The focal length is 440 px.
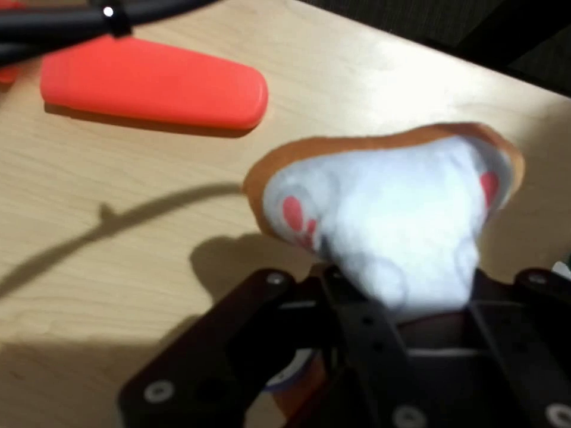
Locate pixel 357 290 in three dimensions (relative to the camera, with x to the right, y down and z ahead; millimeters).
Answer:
(20, 21, 121)

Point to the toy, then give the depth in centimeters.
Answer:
[397, 203], 12.4 centimeters

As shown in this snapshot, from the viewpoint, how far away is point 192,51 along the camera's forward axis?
0.244m

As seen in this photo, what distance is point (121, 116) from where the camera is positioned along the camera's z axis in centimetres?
25.3

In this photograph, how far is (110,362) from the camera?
0.832 feet

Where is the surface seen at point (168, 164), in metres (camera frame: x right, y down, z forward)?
(-0.067, -0.028, 0.253)

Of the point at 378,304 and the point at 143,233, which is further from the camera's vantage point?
the point at 143,233

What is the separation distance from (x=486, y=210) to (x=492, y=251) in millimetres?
143

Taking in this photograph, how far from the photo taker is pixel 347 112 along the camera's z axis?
0.256 metres

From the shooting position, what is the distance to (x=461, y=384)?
87 mm

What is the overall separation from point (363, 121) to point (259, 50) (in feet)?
0.240

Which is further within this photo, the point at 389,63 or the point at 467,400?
the point at 389,63

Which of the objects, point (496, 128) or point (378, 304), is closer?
point (378, 304)

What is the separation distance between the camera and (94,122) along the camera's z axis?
25.3 centimetres

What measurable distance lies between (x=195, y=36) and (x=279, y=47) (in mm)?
49

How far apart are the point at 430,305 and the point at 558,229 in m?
0.189

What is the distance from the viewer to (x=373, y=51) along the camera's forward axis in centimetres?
25.7

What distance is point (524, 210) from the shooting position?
0.256 metres
